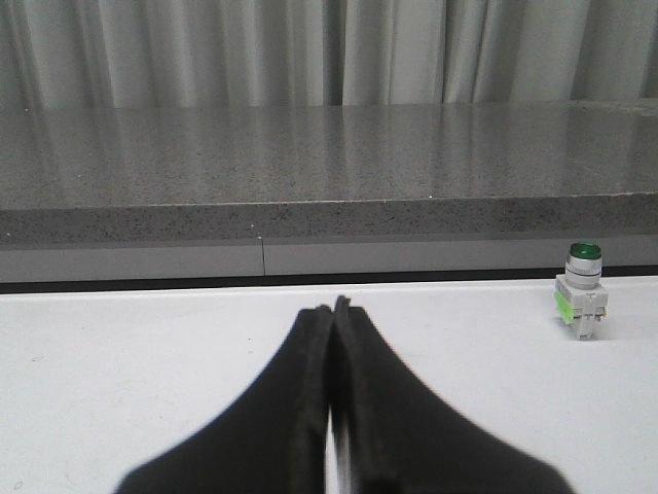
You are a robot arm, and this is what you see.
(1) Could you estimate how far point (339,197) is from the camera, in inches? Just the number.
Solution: 20.6
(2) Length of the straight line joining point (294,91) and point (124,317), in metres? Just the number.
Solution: 0.759
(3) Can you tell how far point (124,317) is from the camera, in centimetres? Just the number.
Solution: 49.6
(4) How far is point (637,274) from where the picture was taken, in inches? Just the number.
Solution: 21.7
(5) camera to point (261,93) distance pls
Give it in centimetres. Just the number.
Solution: 111.4
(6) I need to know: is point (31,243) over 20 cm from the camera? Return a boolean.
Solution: True
